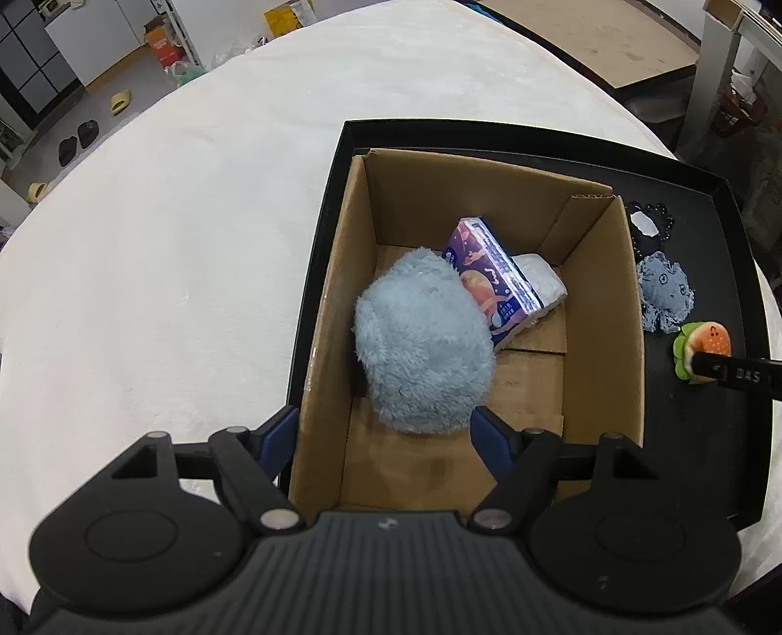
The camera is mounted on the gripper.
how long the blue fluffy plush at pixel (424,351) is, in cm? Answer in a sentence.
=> The longest side of the blue fluffy plush at pixel (424,351) is approximately 9.5 cm.
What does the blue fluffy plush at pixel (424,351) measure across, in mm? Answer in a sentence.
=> The blue fluffy plush at pixel (424,351) has a width of 64 mm.
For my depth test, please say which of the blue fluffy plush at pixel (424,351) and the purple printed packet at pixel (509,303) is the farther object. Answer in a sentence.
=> Of the blue fluffy plush at pixel (424,351) and the purple printed packet at pixel (509,303), the one sitting further away is the purple printed packet.
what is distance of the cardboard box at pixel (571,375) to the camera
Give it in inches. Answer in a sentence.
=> Looking through the camera, the cardboard box at pixel (571,375) is about 8.3 in away.
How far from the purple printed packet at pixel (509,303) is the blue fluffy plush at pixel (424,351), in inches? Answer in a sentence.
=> The actual distance between the blue fluffy plush at pixel (424,351) and the purple printed packet at pixel (509,303) is close to 2.4 in.
